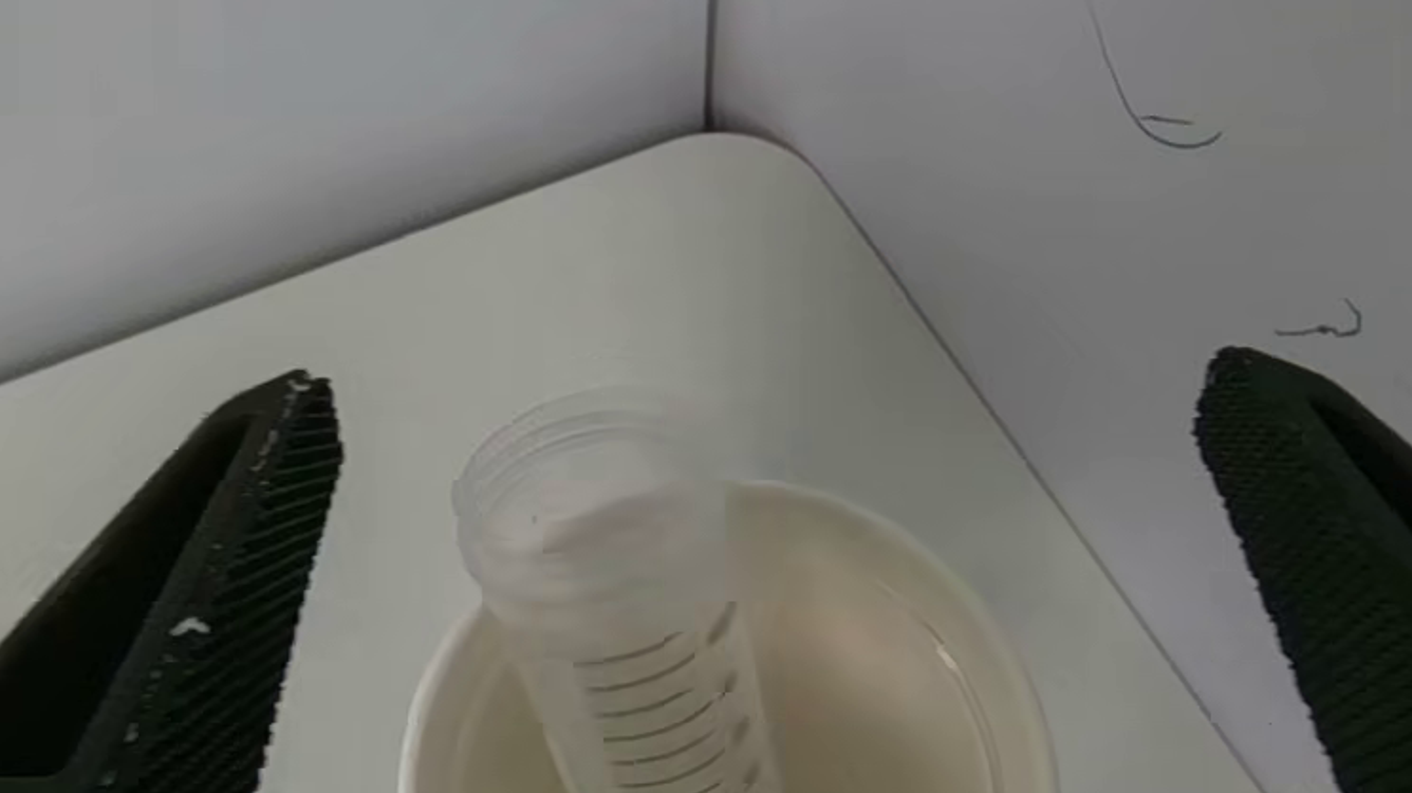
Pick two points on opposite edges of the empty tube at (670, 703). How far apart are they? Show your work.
Physical span ≈ 2.9 cm
Endpoints: (553, 754), (756, 667)
Apparent span = √((756 - 553)² + (754 - 667)²) = 221 px
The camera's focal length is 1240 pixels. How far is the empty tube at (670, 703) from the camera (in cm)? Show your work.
Distance from the camera = focal length · physical span / apparent span = 1240 · 2.9 / 221 = 16.3 cm
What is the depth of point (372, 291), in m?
0.298
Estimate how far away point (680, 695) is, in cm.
16.4
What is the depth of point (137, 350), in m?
0.290
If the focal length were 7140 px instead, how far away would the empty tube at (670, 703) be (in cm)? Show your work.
Distance from the camera = focal length · physical span / apparent span = 7140 · 2.9 / 221 = 93.7 cm
